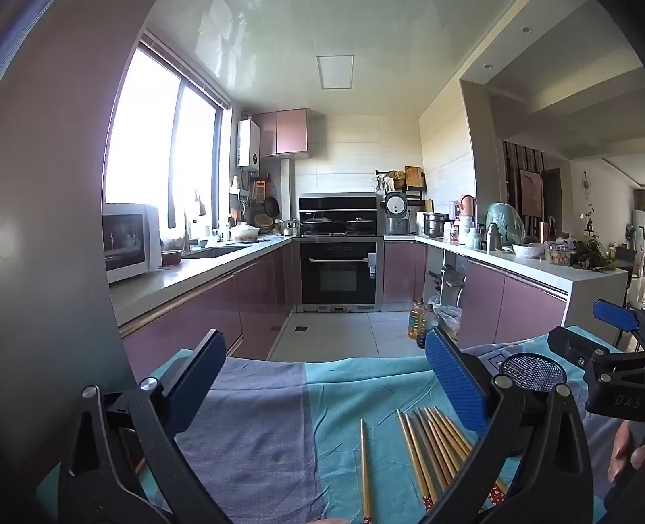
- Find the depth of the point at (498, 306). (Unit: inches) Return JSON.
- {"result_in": 38}
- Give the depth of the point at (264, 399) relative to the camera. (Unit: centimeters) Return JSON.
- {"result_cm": 29}
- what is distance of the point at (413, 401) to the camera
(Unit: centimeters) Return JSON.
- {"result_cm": 29}
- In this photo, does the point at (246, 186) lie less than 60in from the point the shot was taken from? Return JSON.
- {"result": false}
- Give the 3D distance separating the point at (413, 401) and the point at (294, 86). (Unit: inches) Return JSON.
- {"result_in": 100}
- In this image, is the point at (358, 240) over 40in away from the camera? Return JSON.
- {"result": true}
